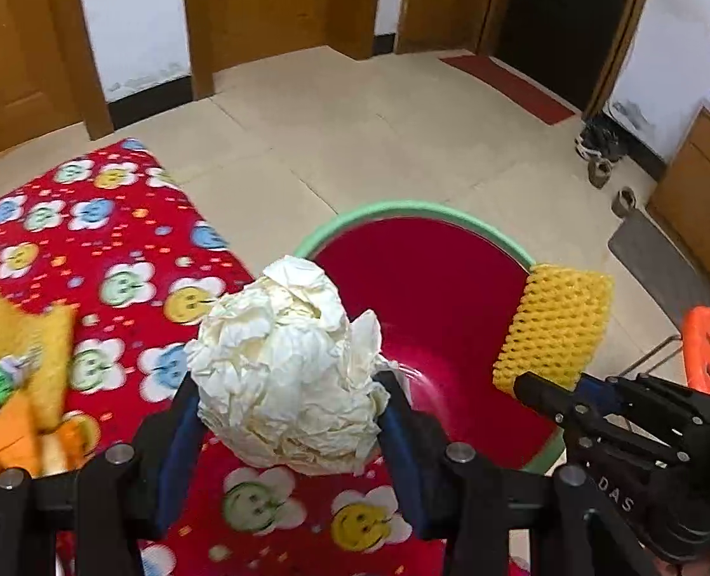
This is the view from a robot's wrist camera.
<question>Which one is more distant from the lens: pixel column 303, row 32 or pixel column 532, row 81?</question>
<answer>pixel column 532, row 81</answer>
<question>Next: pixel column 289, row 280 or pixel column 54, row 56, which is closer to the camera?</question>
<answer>pixel column 289, row 280</answer>
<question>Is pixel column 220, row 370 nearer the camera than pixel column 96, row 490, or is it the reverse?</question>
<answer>pixel column 96, row 490</answer>
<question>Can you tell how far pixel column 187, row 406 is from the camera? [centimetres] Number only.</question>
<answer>8.8</answer>
